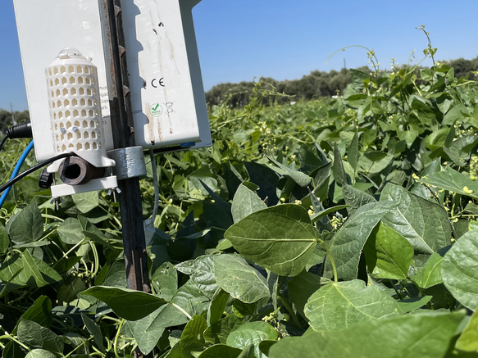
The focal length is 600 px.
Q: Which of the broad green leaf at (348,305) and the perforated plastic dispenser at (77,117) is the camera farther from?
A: The perforated plastic dispenser
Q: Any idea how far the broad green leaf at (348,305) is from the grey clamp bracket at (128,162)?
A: 45.8 cm
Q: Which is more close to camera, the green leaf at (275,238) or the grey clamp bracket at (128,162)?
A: The green leaf
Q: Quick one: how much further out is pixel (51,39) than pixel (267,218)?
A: 34.0 cm
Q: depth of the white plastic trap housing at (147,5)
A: 93.8 cm
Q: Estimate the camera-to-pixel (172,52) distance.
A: 93.9 cm
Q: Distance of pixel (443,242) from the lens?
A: 69.3 cm
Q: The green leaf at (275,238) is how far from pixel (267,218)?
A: 2.4 cm
